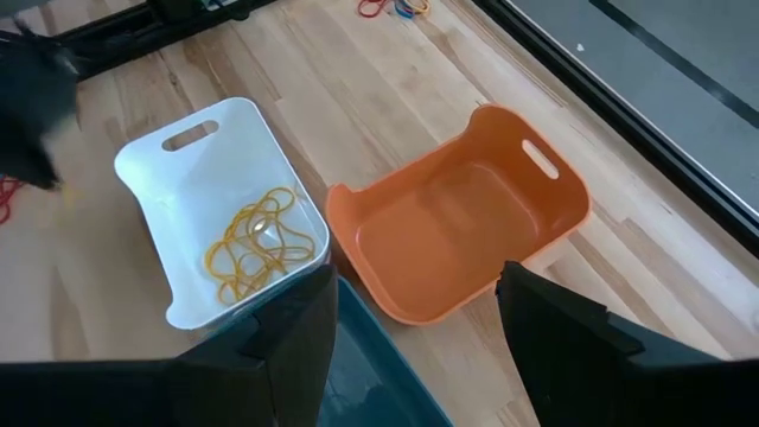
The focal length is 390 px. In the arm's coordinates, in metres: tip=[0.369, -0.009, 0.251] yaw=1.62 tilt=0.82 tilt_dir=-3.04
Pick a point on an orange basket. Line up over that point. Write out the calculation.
Orange basket: pixel (467, 211)
Going straight down, the gripper lands at: (416, 365)
Gap right in the picture ≈ 0.058 m
Gap up in the picture ≈ 0.150 m
Picture right, in the arm's axes = (cos(yaw), sin(yaw)) = (cos(1.62), sin(1.62)) = (-0.049, 0.999)
Picture up, in the arm's axes = (-sin(yaw), cos(yaw)) = (-0.999, -0.049)
Move = gap right · picture right + gap up · picture up = 0.058 · (-0.049, 0.999) + 0.150 · (-0.999, -0.049) = (-0.153, 0.051) m
Target = tip + move = (0.369, -0.009) + (-0.153, 0.051) = (0.216, 0.042) m
Distance to move = √((-0.153)² + 0.051²) = 0.161 m
Lined up before moving (within 0.02 m)? 0.161 ≥ 0.02, so no
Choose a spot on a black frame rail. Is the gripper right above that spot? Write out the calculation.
Black frame rail: pixel (724, 206)
Going straight down, the gripper lands at: (416, 365)
Gap right in the picture ≈ 0.315 m
Gap up in the picture ≈ 0.147 m
Picture right, in the arm's axes = (cos(yaw), sin(yaw)) = (cos(1.62), sin(1.62)) = (-0.049, 0.999)
Picture up, in the arm's axes = (-sin(yaw), cos(yaw)) = (-0.999, -0.049)
Move = gap right · picture right + gap up · picture up = 0.315 · (-0.049, 0.999) + 0.147 · (-0.999, -0.049) = (-0.162, 0.307) m
Target = tip + move = (0.369, -0.009) + (-0.162, 0.307) = (0.207, 0.298) m
Distance to move = √((-0.162)² + 0.307²) = 0.347 m
Lined up (within 0.02 m)? 0.347 ≥ 0.02, so no
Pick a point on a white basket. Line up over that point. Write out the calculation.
White basket: pixel (193, 183)
Going straight down, the gripper lands at: (416, 365)
Gap right in the picture ≈ -0.237 m
Gap up in the picture ≈ 0.183 m
Picture right, in the arm's axes = (cos(yaw), sin(yaw)) = (cos(1.62), sin(1.62)) = (-0.049, 0.999)
Picture up, in the arm's axes = (-sin(yaw), cos(yaw)) = (-0.999, -0.049)
Move = gap right · picture right + gap up · picture up = -0.237 · (-0.049, 0.999) + 0.183 · (-0.999, -0.049) = (-0.171, -0.246) m
Target = tip + move = (0.369, -0.009) + (-0.171, -0.246) = (0.198, -0.255) m
Distance to move = √((-0.171)² + (-0.246)²) = 0.300 m
Lined up before moving (within 0.02 m)? 0.300 ≥ 0.02, so no
